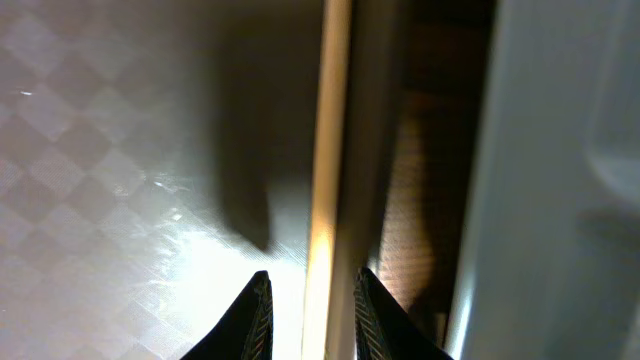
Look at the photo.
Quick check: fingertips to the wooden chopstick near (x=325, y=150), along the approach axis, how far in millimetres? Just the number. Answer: 24
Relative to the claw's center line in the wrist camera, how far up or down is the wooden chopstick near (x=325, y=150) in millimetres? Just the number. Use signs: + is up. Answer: 37
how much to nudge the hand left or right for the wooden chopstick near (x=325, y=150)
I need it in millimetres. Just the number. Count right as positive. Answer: 3
